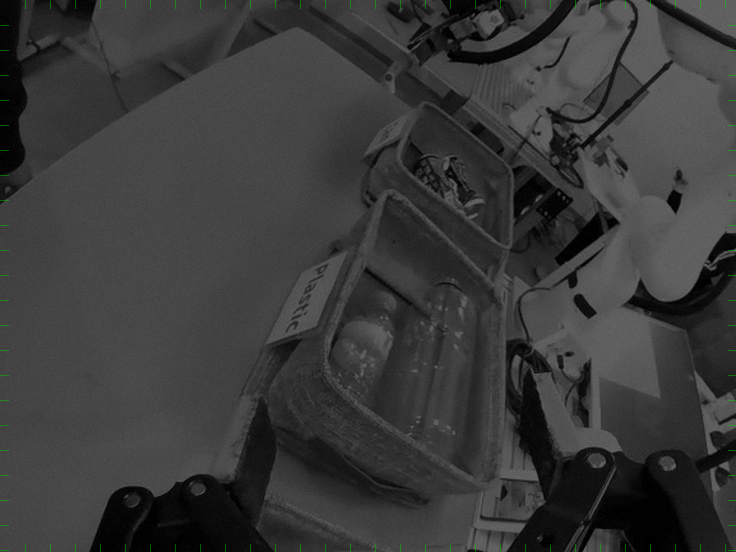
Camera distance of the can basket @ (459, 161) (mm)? 864
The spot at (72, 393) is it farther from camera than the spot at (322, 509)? No
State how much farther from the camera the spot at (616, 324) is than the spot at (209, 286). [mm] 644
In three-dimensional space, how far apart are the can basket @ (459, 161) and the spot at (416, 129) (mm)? 105
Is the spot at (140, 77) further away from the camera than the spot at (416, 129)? Yes
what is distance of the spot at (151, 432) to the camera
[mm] 339
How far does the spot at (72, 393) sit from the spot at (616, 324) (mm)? 1187
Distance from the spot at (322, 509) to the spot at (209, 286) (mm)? 243
